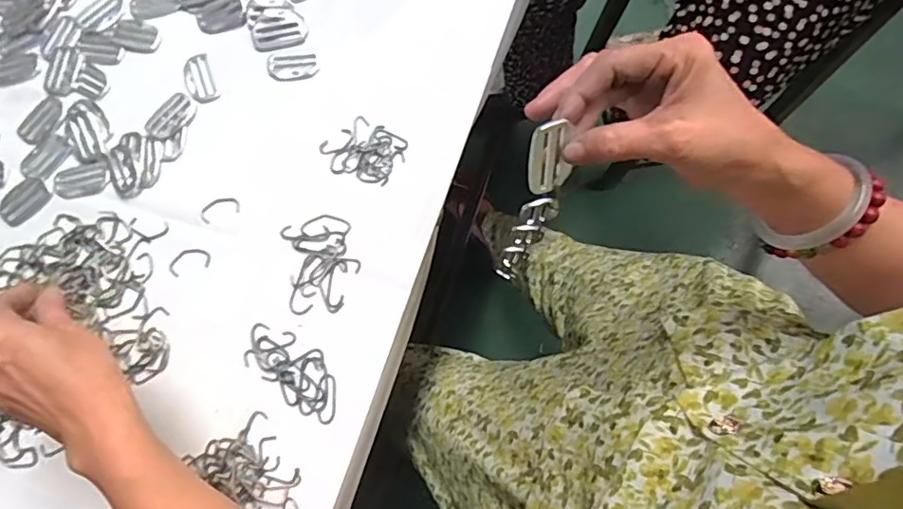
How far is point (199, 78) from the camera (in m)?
0.512
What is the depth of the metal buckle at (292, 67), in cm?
51.3
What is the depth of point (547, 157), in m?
0.310
